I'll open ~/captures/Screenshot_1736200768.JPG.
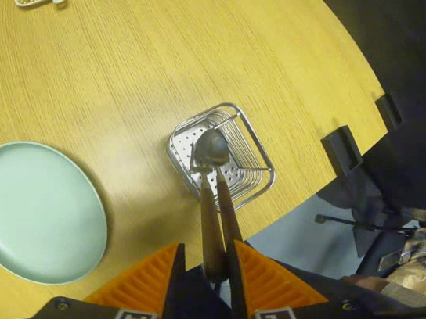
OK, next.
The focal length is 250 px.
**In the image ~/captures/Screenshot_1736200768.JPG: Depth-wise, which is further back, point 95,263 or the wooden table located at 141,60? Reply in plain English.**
The wooden table located at 141,60 sits farther back.

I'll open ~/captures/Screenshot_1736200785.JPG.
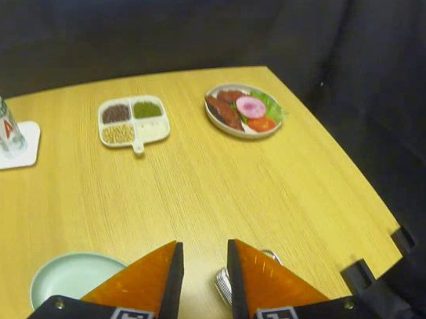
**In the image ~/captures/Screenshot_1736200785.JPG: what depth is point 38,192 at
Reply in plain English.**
Point 38,192 sits about 0.392 m away.

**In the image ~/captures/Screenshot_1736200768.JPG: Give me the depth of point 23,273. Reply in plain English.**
0.219 m.

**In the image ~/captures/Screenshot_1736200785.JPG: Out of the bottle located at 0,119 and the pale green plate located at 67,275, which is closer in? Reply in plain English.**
The pale green plate, it seems.

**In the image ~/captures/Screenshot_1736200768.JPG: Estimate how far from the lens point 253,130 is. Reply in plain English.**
About 0.341 m.

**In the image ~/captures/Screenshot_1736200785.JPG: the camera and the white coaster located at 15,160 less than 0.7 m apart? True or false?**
true

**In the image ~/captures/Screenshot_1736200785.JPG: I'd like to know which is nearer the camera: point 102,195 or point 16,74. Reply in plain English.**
The nearer one is point 102,195.

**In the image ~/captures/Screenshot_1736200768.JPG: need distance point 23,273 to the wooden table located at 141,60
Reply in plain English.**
Roughly 0.376 m in a straight line.

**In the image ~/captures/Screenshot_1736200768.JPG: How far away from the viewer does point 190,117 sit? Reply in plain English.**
Roughly 0.321 m.

